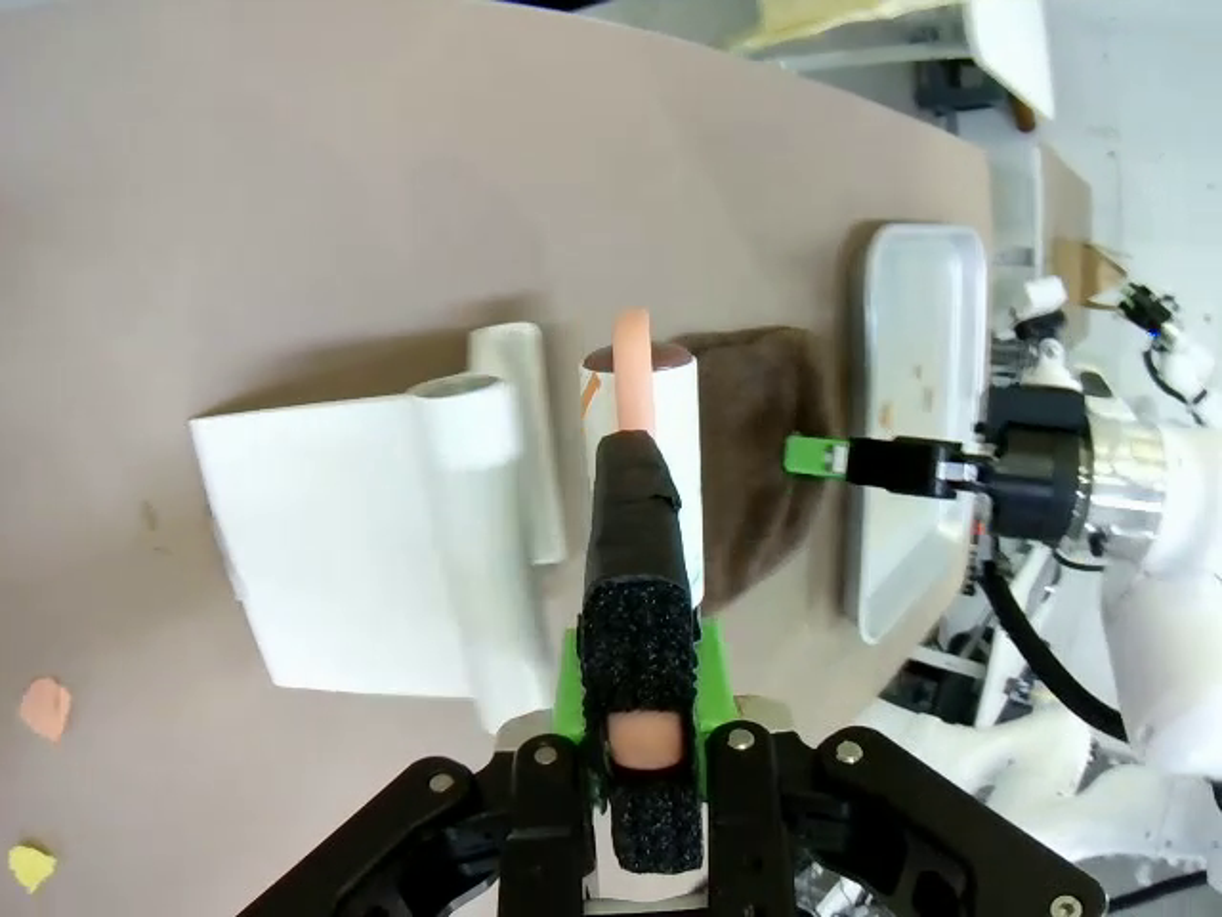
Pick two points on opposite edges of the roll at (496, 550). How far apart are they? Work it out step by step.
Physical span ≈ 2.5 cm
Edge pixels: (439, 559), (530, 545)
Span in the image = √((530 - 439)² + (559 - 545)²) = 92 px
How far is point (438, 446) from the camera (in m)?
0.166
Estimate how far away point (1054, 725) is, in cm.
80.3
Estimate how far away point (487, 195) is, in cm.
25.2
